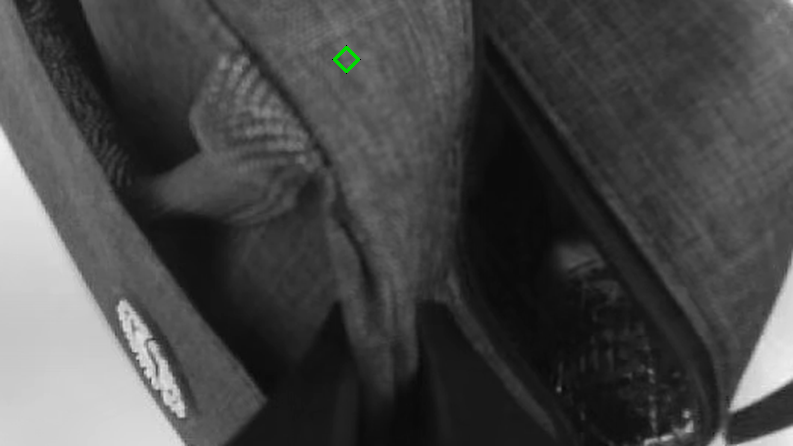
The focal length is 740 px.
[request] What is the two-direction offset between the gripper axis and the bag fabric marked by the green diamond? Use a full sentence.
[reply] To line the gripper up with the bag fabric marked by the green diamond, it should move 0.3 in left and 2.0 in up.
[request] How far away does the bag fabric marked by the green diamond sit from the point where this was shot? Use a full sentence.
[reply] From the look of it, the bag fabric marked by the green diamond is 4.0 in from the camera.
